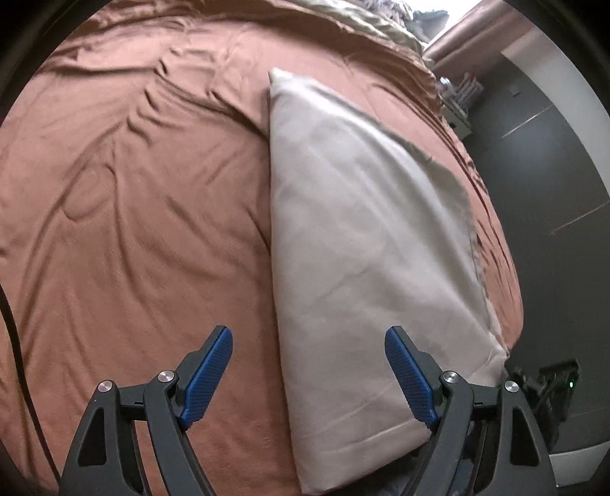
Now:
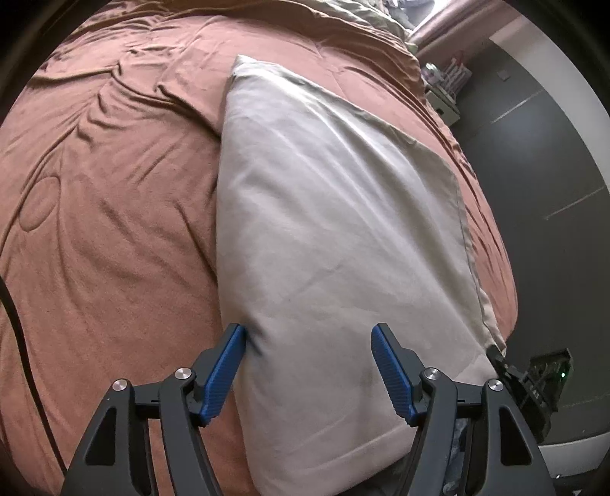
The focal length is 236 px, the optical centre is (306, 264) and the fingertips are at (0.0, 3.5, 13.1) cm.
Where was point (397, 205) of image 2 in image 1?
[417, 217]
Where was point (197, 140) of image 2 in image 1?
[258, 147]
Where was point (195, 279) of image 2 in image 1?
[268, 279]
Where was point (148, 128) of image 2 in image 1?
[208, 132]
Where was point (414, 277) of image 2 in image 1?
[432, 282]
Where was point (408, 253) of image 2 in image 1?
[426, 261]
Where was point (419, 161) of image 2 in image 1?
[435, 176]
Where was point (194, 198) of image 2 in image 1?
[263, 203]
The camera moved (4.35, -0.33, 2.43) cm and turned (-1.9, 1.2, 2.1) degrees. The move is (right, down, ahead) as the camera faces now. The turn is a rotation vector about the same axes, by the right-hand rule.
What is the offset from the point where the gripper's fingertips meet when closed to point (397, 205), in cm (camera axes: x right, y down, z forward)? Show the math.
Same point in image 1: (417, 217)
Lens distortion: too large to triangulate
Depth ~ 19.7 cm
Right of the camera ~ 8.2 cm
Down from the camera ~ -5.3 cm
Offset = (right, down, depth) - fingertips = (8.2, -5.3, 19.7) - (0.0, 3.5, 13.1) = (8.2, -8.8, 6.6) cm
Between the fingers? no
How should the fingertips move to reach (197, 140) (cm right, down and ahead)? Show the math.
Same point in image 1: (258, 147)
Lens distortion: too large to triangulate
Depth ~ 17.3 cm
Right of the camera ~ -9.8 cm
Down from the camera ~ -11.2 cm
Offset = (right, down, depth) - fingertips = (-9.8, -11.2, 17.3) - (0.0, 3.5, 13.1) = (-9.8, -14.7, 4.2) cm
Between the fingers? no
